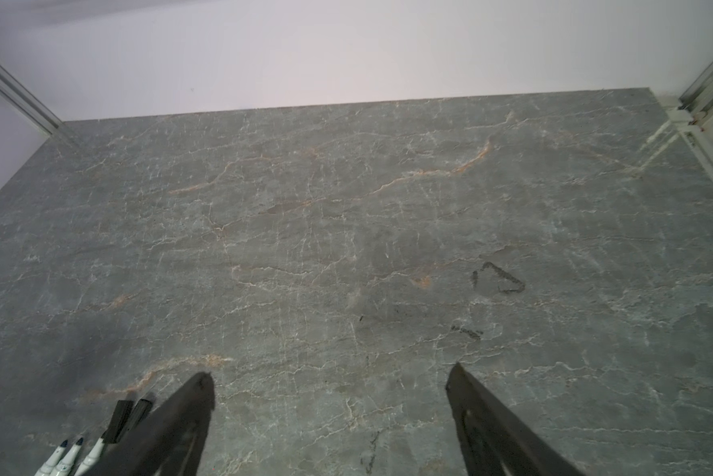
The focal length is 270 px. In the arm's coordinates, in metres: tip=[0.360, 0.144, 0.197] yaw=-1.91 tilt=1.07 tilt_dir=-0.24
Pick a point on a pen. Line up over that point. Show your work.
Pen: at (57, 454)
Going straight down, the gripper lands at: (366, 411)
Gap right in the image: about -0.306 m
Gap up in the image: about -0.028 m
Image right, in the arm's axes = (cos(yaw), sin(yaw)) = (cos(-1.91), sin(-1.91)) = (-0.333, -0.943)
Image up, in the arm's axes = (-sin(yaw), cos(yaw)) = (0.943, -0.333)
Move = gap right * image right + gap up * image up = -0.306 * (-0.333, -0.943) + (-0.028) * (0.943, -0.333) = (0.075, 0.298) m
Goal = tip + move = (0.360, 0.144) + (0.075, 0.298) = (0.435, 0.442) m
Length of the move = sqrt(0.075^2 + 0.298^2) = 0.307 m
Lined up before moving (within 0.02 m)? 0.307 >= 0.02, so no
